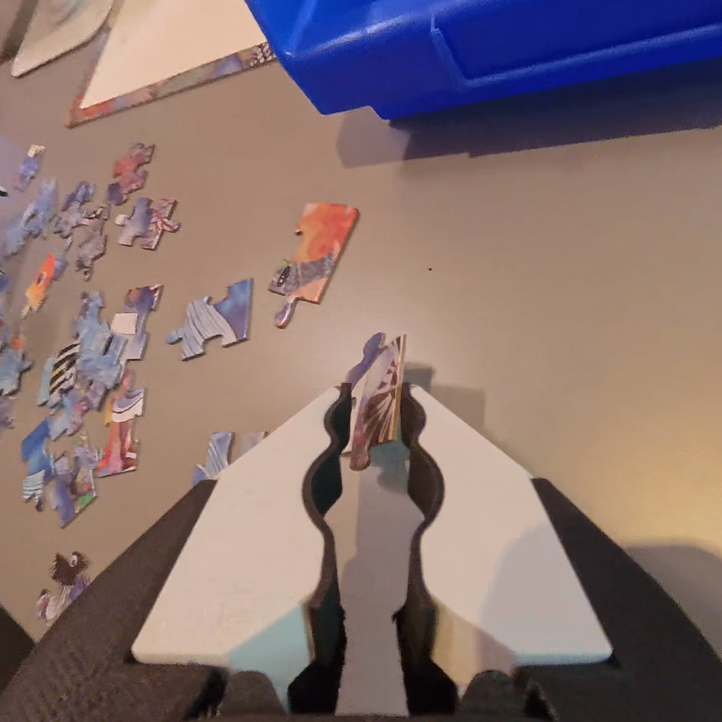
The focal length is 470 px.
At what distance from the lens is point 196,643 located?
0.059 metres

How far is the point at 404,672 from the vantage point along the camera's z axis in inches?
5.20

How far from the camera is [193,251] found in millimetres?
284

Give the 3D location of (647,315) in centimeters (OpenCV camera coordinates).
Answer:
(8.4, -1.2, 13.7)

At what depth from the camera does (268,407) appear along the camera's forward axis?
20.7 cm

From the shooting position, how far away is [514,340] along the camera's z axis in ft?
0.512

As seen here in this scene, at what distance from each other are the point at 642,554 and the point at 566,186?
0.121 m

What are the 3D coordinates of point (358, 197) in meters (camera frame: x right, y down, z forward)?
(0.000, -0.070, 0.224)

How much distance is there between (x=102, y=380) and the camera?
0.939 ft

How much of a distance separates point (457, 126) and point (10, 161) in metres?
0.527

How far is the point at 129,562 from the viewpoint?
7.2 centimetres

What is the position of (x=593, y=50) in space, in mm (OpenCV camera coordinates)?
(66, -86, 146)

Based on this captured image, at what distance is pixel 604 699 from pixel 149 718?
0.056m

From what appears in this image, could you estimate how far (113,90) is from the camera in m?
0.432

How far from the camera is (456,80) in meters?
0.168
